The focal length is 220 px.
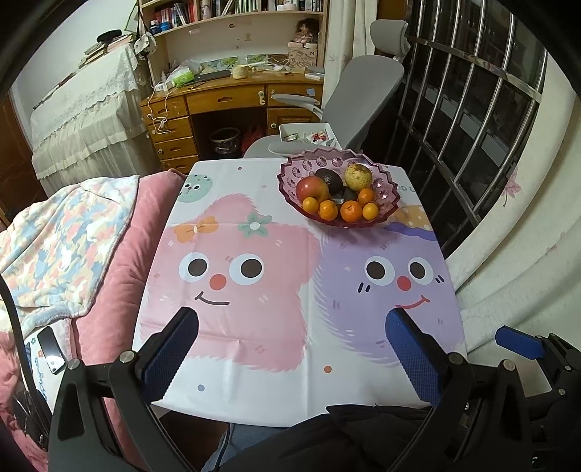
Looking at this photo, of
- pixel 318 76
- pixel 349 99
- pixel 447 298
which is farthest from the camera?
pixel 318 76

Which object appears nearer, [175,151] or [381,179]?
[381,179]

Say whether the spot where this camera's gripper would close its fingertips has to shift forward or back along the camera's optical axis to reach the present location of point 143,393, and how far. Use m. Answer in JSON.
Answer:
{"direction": "back", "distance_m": 0.075}

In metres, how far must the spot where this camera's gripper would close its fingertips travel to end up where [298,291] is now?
0.271

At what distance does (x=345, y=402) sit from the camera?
286 millimetres

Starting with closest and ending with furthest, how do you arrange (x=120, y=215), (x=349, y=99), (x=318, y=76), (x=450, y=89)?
(x=450, y=89)
(x=120, y=215)
(x=349, y=99)
(x=318, y=76)

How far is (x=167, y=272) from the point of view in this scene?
1.357ft

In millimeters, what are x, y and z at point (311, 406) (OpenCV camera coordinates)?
(35, 250, 284)

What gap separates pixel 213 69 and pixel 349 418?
77.29 inches

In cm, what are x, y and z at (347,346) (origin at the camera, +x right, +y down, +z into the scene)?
(9.8, 16.8, 33.9)

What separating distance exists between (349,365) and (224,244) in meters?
0.335

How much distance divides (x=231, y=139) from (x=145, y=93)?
0.783 metres

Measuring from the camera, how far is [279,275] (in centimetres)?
41.5

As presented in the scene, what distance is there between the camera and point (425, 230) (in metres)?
0.479

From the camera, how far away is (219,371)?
31.3cm

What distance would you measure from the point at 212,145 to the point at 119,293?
1.356 m

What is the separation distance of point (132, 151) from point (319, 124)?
1236 millimetres

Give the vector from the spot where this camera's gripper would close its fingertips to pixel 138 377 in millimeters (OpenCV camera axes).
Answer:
(-57, 15, -71)

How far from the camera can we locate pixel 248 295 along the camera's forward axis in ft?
1.286

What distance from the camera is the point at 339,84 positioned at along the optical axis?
808 millimetres

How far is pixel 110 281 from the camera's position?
20.64 inches

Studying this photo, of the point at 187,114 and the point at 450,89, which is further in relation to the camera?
the point at 187,114

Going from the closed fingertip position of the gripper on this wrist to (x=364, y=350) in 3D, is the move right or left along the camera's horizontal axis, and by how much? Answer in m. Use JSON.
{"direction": "right", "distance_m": 0.127}

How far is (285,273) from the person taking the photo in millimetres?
417

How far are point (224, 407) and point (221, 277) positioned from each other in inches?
9.44

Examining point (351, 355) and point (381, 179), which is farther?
point (381, 179)

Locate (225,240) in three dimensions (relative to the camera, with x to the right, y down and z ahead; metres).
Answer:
(-0.134, -0.012, 0.459)
